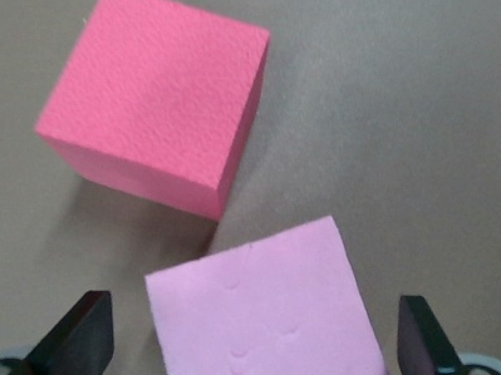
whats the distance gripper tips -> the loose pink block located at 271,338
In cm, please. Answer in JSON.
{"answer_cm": 2.6}
